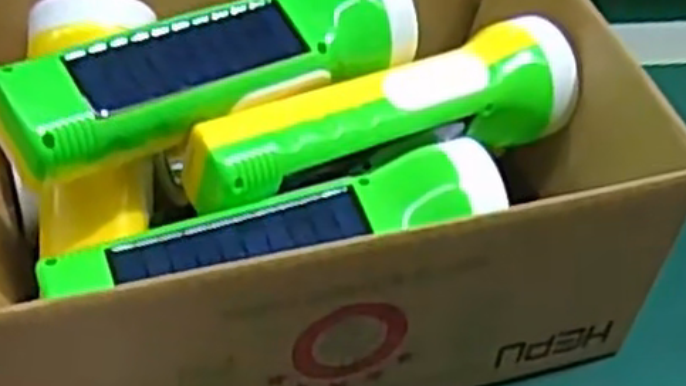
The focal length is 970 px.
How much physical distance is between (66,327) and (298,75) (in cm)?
13.7

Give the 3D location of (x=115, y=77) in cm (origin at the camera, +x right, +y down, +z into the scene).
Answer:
(-8.0, -4.0, 34.3)

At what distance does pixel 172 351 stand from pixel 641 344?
0.223 m

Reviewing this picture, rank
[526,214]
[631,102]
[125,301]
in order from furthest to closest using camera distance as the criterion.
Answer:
[631,102]
[526,214]
[125,301]

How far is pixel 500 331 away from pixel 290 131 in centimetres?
11.4

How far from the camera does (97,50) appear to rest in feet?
1.140

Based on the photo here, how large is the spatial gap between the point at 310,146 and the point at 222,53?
1.89 inches

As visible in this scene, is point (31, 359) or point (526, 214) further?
point (526, 214)

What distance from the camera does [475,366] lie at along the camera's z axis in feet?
1.293

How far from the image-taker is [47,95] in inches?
12.96

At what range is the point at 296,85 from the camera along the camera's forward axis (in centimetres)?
37.9

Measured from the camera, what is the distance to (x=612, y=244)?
37.0 cm

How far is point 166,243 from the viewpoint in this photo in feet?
1.112

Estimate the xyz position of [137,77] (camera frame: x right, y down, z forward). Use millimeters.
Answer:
(-73, -41, 346)

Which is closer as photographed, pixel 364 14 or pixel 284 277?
pixel 284 277

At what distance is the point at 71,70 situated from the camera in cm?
33.9

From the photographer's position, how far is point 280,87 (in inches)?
14.67

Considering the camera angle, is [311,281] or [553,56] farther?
[553,56]

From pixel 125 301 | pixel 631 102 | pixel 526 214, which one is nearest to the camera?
pixel 125 301

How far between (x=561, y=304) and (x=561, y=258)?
0.033m

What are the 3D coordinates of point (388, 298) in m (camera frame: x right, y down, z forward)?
(0.016, 0.037, 0.342)

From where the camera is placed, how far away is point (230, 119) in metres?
0.360

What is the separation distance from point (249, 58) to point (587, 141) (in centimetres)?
14.8
